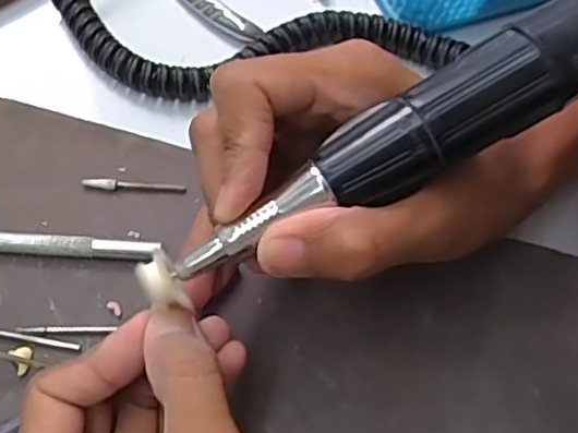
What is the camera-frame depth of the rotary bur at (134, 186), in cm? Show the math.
Edge pixels: (81, 185), (185, 187)
Real size across the line of sight ≈ 4.4 cm
Apparent size = √((185 − 81)² + (187 − 185)²) = 104 px
Focal length ≈ 690 px
Depth = focal length × real size ÷ apparent size = 690 × 4.4 ÷ 104 = 29.2 cm
